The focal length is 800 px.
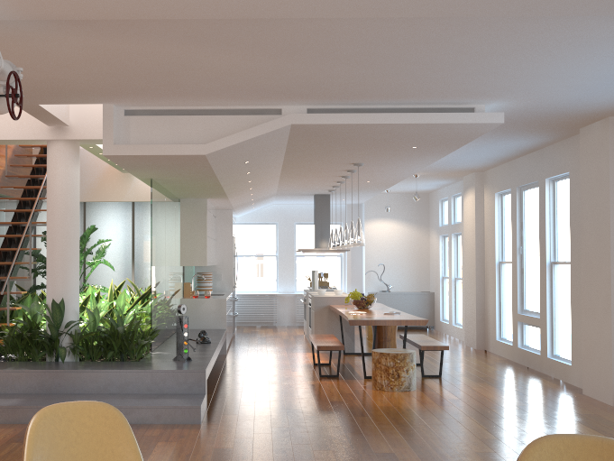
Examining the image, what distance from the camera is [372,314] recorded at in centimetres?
983

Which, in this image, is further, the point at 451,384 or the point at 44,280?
the point at 44,280

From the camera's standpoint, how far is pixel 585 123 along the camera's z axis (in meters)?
8.11

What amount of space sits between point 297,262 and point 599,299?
9360 mm

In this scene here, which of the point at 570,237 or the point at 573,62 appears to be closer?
the point at 573,62

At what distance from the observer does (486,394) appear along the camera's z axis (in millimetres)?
8243

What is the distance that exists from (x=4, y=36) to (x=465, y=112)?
4.00m

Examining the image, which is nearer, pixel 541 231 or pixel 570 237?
pixel 570 237

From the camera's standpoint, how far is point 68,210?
7838mm

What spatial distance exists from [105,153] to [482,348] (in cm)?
756

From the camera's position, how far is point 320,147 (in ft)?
27.1

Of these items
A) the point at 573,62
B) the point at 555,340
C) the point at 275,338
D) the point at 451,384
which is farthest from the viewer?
the point at 275,338

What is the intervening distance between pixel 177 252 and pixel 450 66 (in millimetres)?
6414

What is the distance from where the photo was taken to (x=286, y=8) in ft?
13.2

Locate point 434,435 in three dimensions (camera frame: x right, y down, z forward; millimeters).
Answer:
(987, 1597, 6309)

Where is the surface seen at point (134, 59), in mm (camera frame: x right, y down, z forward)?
(-1145, -1139, 5262)

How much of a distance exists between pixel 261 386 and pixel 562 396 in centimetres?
306

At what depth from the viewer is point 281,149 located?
8251mm

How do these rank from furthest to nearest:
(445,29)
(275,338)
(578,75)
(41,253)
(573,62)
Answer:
(275,338) > (41,253) > (578,75) > (573,62) > (445,29)

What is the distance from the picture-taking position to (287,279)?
1670cm

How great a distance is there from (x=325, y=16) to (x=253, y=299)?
12776 millimetres

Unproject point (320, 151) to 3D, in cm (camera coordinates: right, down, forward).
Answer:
(14, -84, 854)

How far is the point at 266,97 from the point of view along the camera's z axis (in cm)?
661
